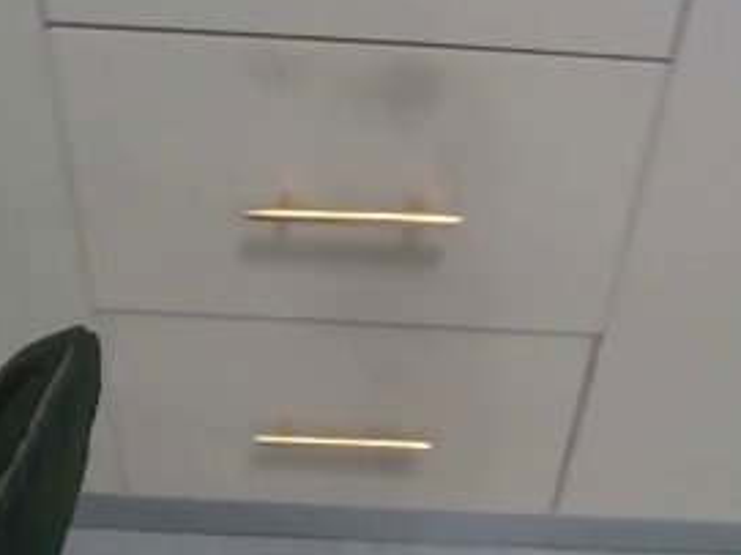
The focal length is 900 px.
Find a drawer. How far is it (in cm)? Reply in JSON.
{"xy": [225, 124], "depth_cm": 58.5}
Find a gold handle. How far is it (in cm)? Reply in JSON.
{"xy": [285, 211], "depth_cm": 61.3}
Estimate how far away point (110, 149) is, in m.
0.598
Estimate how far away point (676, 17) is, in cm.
53.8
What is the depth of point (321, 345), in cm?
69.5
